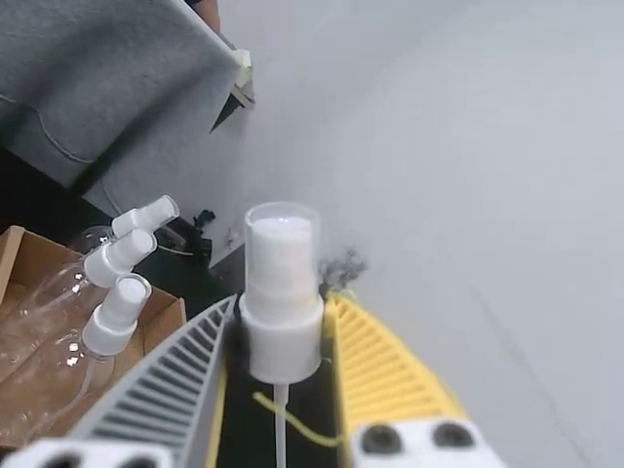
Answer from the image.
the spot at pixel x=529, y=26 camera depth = 104.6 cm
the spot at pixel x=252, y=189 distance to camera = 168.6 cm
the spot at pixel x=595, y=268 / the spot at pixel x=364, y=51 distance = 107.2 cm
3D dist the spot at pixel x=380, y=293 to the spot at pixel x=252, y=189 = 81.1 cm
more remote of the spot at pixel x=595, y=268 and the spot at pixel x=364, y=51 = the spot at pixel x=364, y=51
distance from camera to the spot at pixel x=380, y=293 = 103.4 cm
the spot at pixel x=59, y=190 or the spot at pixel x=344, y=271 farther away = the spot at pixel x=344, y=271
